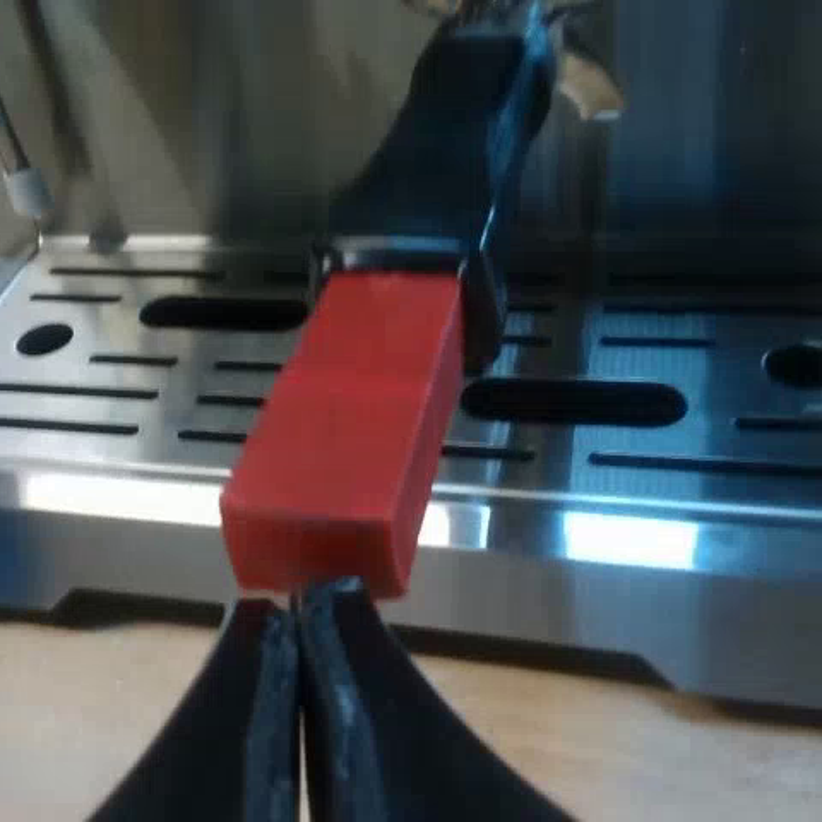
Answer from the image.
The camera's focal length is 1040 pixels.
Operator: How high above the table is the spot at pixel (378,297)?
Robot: around 0.16 m
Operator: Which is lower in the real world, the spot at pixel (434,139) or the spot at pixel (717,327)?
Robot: the spot at pixel (717,327)
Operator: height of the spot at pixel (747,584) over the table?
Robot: around 0.05 m
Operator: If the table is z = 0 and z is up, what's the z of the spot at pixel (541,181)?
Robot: around 0.08 m
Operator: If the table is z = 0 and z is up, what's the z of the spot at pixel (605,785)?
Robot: around 0.00 m
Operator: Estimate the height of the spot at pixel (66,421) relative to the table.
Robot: around 0.06 m
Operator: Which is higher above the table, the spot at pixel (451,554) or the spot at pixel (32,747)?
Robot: the spot at pixel (451,554)
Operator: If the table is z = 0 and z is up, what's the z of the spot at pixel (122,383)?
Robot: around 0.06 m
